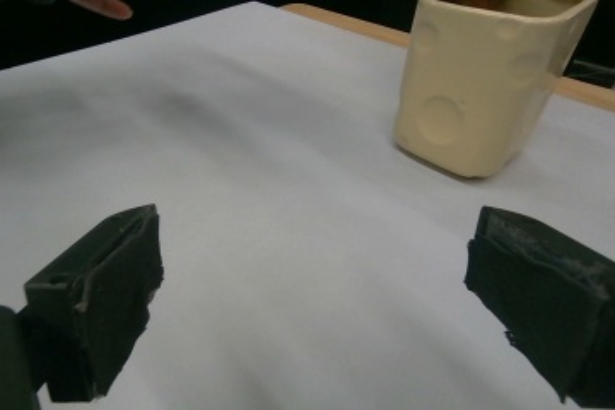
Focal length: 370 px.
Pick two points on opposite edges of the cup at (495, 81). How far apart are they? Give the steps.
Actual size ≈ 9.5 cm
Edge pixels: (406, 64), (552, 93)
Size in pixels = √((552 − 406)² + (93 − 64)²) = 149 px
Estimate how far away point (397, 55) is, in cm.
43.0
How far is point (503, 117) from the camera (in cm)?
22.4
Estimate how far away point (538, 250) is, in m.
0.071
